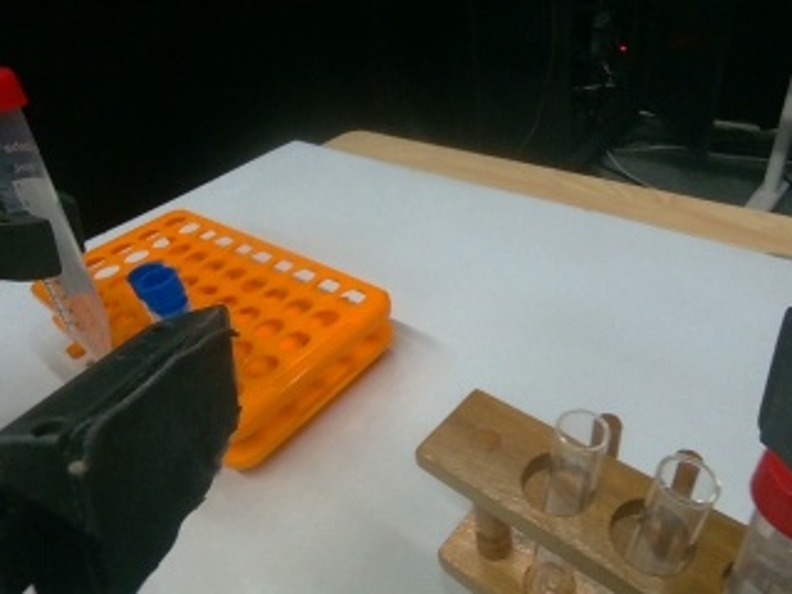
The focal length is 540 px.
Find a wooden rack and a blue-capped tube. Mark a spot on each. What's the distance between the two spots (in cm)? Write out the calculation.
Wooden rack: at (501, 466), depth ≈ 17.3 cm
Blue-capped tube: at (157, 290), depth ≈ 21.6 cm
Offset in the image plane ≈ 14.6 cm
Depth offset = 21.6 - 17.3 = 4.3 cm
Straight-line distance = √(offset in the image plane² + depth offset²) = √(14.6² + 4.3²) = 15.2 cm
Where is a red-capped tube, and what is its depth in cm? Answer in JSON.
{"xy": [785, 520], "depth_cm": 10.9}
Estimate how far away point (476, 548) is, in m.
0.224
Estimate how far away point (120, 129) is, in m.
1.066
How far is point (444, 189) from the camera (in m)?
0.521
